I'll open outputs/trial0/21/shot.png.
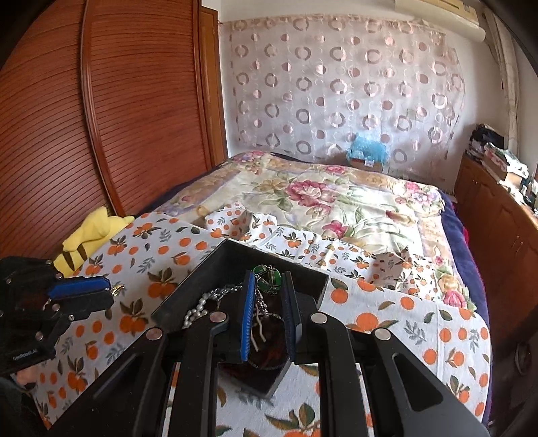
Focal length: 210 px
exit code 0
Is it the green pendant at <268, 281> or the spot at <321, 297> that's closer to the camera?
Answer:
the green pendant at <268, 281>
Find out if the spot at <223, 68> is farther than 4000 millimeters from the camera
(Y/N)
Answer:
N
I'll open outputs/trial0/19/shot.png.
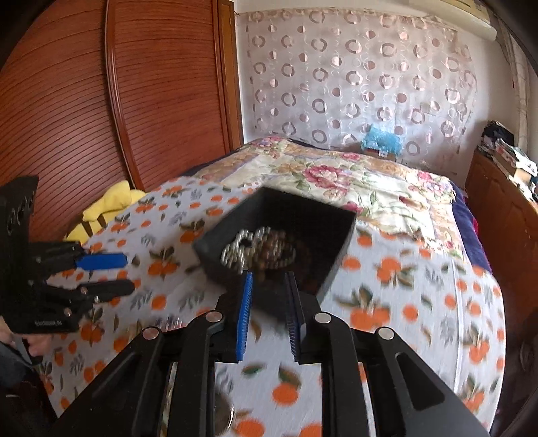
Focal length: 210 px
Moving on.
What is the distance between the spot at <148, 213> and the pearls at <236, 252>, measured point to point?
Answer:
about 223 millimeters
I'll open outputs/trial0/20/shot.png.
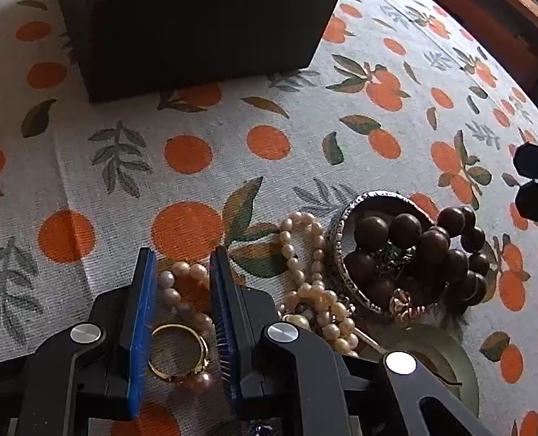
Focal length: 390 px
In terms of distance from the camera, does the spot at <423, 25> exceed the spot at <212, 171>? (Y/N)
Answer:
Y
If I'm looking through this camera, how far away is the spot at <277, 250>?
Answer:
about 150 millimeters
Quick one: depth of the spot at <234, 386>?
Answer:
about 75 millimeters
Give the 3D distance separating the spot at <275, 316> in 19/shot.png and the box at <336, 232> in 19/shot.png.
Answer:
about 115 millimeters
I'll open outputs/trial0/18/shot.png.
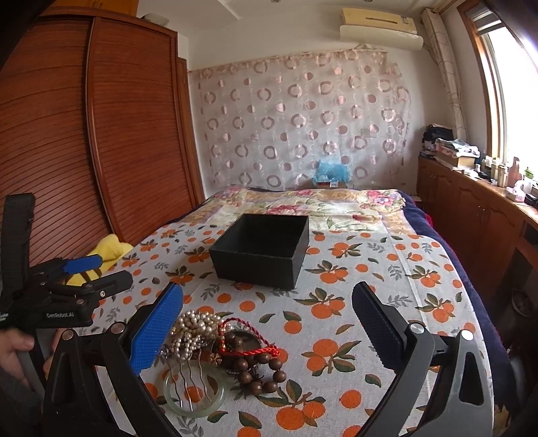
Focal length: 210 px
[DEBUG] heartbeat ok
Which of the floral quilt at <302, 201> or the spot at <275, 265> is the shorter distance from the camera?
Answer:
the spot at <275, 265>
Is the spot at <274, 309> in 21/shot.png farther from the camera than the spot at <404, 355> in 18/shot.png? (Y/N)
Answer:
Y
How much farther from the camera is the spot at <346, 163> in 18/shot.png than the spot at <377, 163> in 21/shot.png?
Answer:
422 millimeters
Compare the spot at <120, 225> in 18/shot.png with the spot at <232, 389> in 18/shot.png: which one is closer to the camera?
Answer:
the spot at <232, 389> in 18/shot.png
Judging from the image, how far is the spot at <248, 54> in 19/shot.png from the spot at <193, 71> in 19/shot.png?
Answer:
about 1223 millimeters
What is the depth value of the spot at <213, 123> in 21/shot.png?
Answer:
about 1895 millimeters
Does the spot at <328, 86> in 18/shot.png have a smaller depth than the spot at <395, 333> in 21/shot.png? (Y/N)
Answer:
N
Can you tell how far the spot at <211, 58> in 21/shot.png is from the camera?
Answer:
about 1491 millimeters
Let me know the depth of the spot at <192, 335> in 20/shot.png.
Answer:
about 122 millimeters
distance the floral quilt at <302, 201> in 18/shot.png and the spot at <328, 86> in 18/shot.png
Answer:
about 1290 millimeters
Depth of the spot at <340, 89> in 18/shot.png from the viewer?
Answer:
about 1616 millimeters
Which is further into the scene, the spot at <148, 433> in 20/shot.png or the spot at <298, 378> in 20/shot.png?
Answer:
the spot at <148, 433> in 20/shot.png
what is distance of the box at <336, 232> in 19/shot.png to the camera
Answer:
about 228 millimeters
